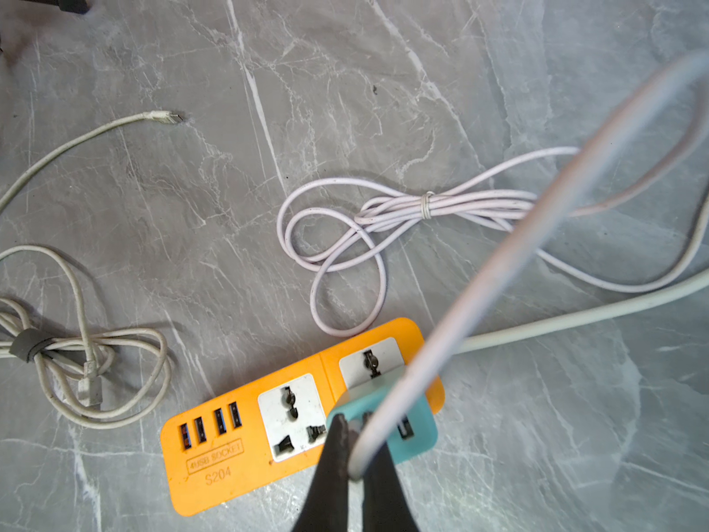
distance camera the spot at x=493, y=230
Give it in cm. 19.0
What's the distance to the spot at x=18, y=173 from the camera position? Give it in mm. 251
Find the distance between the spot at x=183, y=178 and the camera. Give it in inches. 9.0
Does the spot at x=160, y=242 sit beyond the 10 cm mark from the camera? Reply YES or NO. YES.
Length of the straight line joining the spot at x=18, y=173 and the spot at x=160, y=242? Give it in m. 0.154
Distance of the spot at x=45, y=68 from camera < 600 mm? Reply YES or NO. YES.
